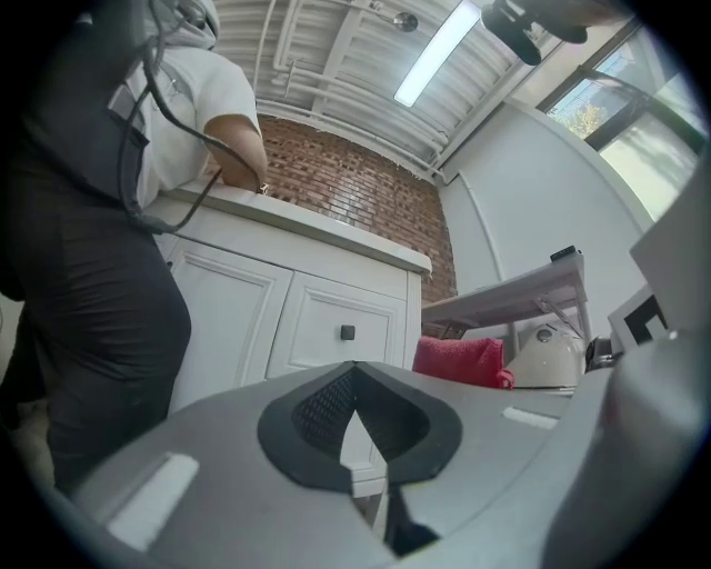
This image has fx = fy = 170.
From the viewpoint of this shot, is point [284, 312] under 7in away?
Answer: no
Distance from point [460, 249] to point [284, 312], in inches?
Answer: about 61.7in
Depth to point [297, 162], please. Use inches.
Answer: about 41.8in
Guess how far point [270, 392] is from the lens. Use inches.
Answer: about 2.6in
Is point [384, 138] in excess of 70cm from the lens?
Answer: yes
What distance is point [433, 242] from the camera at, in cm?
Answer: about 137.8cm
